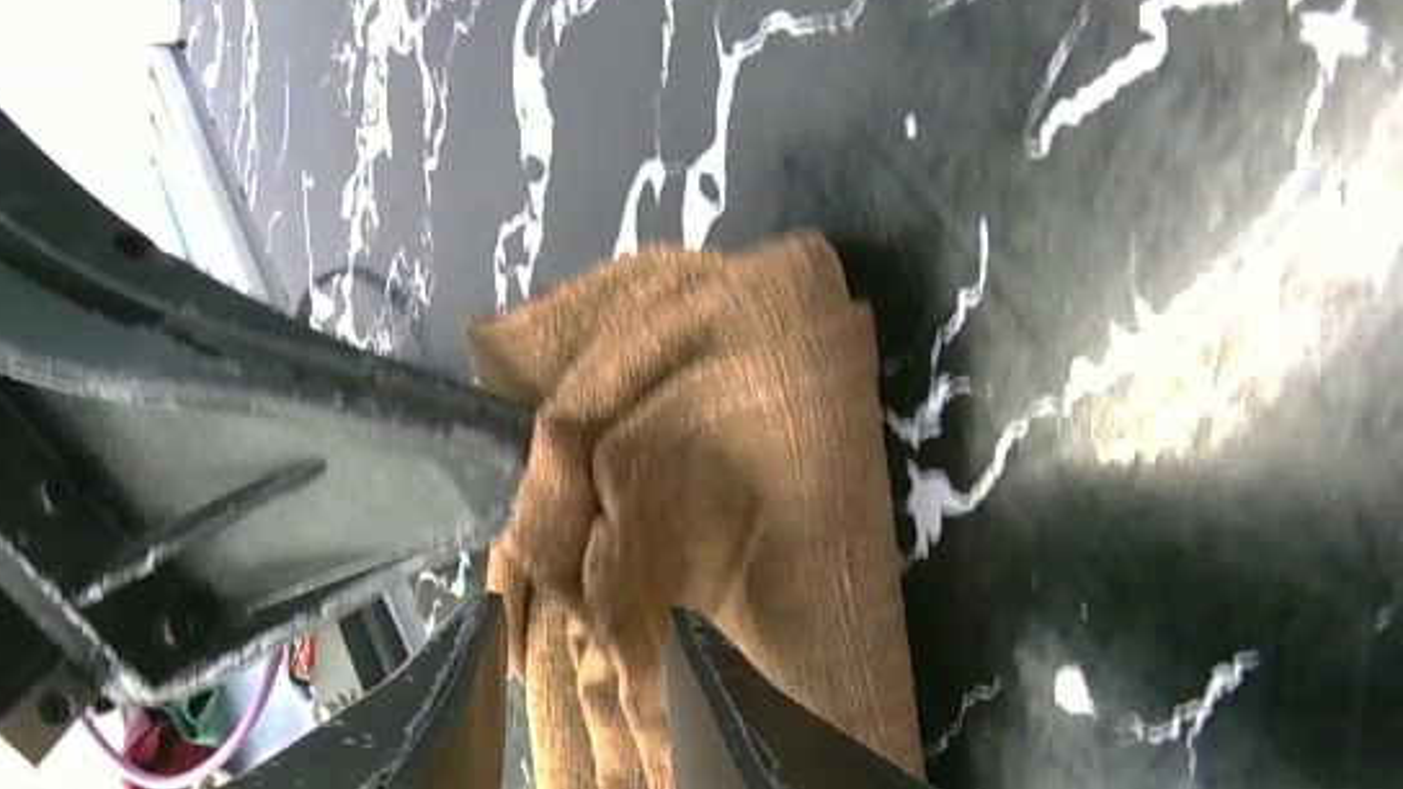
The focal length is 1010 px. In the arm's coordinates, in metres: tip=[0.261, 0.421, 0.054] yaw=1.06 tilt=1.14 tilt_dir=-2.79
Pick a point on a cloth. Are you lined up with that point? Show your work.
Cloth: pixel (707, 467)
Spot straight below the gripper: (606, 615)
Offset right in the image ≈ 0.007 m
Offset up in the image ≈ 0.022 m
Image right, in the arm's axes = (cos(yaw), sin(yaw)) = (cos(1.06), sin(1.06)) = (0.489, 0.872)
Image up, in the arm's axes = (-sin(yaw), cos(yaw)) = (-0.872, 0.489)
Move = offset right × image right + offset up × image up = 0.007 × (0.489, 0.872) + 0.022 × (-0.872, 0.489) = (-0.016, 0.017) m
Goal = tip + move = (0.261, 0.421) + (-0.016, 0.017) = (0.245, 0.438) m
Length of the move = √((-0.016)² + 0.017²) = 0.023 m
Lined up (within 0.02 m)? 0.023 ≥ 0.02, so no
